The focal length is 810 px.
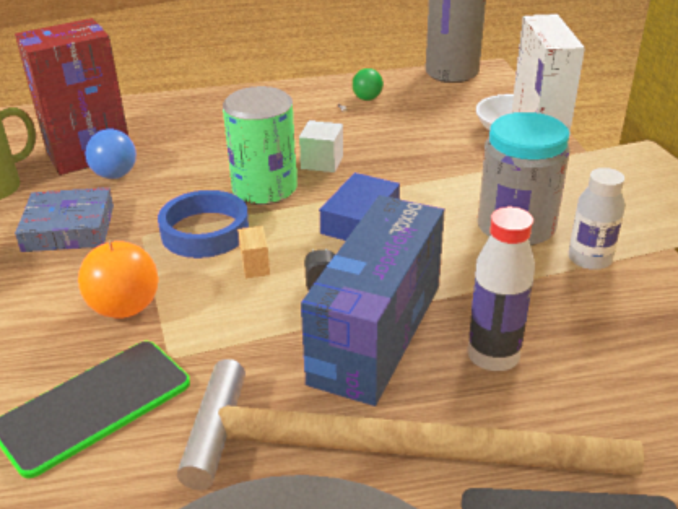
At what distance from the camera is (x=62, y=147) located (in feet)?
3.073

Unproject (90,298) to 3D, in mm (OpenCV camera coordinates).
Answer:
(-219, 39, 706)

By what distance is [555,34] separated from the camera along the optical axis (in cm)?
81.7

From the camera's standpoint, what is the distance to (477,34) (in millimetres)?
1105

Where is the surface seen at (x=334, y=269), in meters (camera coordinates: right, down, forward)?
(-0.004, 0.012, 0.644)

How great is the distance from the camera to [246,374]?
676 millimetres

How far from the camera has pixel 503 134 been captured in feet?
2.530

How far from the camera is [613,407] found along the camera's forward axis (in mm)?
640

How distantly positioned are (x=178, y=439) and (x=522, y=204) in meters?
0.393

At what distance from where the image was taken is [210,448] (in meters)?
0.581

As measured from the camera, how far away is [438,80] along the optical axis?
114.6cm

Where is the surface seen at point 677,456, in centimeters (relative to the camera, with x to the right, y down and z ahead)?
(25.0, 14.9, 60.0)

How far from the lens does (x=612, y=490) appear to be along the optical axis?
0.576m
